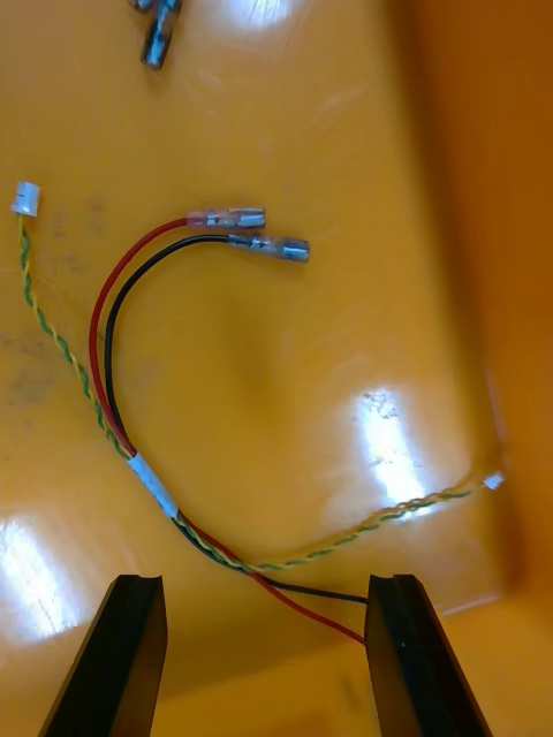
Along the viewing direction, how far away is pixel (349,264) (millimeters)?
Looks like 133 mm.

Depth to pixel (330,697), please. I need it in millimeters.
The depth is 158 mm.

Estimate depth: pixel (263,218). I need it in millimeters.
123 mm, roughly.

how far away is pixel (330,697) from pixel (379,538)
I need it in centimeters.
My estimate is 5.8 cm.

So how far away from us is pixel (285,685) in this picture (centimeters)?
Roughly 16.6 cm from the viewpoint.

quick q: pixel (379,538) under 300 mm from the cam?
yes

